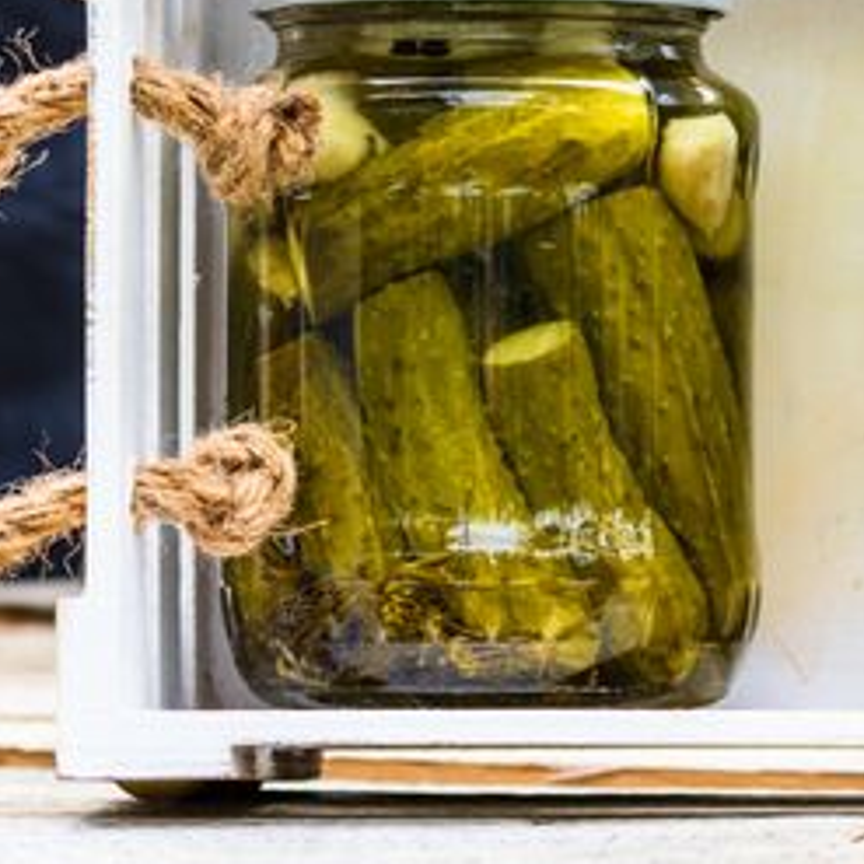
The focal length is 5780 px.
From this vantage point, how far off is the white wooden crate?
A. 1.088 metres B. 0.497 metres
A. 1.088 metres
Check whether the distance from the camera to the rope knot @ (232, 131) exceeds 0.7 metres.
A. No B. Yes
B. Yes
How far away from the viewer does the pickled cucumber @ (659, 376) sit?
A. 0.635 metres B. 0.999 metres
B. 0.999 metres
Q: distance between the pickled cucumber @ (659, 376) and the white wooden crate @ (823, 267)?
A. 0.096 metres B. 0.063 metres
A. 0.096 metres
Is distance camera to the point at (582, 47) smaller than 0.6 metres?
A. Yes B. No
B. No
